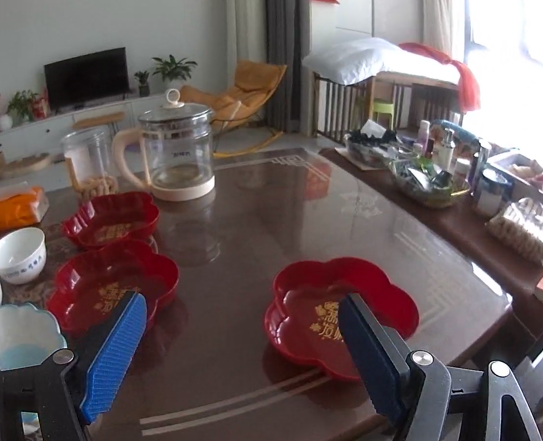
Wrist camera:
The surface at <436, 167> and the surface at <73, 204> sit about 38 inches from each other.
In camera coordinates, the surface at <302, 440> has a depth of 9 inches.
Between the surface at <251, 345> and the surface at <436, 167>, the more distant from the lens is the surface at <436, 167>.
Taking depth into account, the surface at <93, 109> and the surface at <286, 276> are 109 inches apart.
